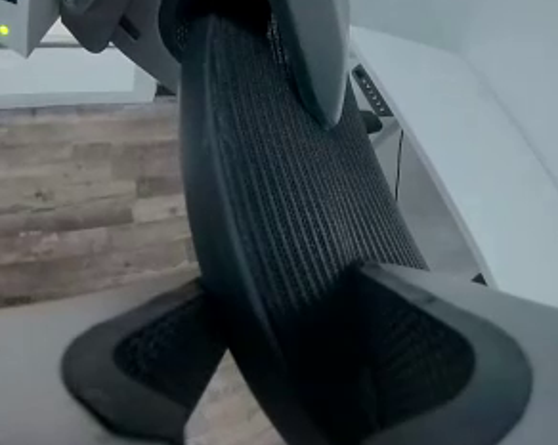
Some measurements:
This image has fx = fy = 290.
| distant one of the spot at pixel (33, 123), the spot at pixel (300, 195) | the spot at pixel (33, 123) |
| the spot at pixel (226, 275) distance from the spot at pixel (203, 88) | 61 mm |
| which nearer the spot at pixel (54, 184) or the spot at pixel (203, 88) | the spot at pixel (203, 88) |
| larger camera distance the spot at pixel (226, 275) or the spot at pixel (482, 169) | the spot at pixel (482, 169) |
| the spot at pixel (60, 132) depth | 1088 mm |
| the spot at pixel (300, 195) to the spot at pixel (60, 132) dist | 1435 mm |
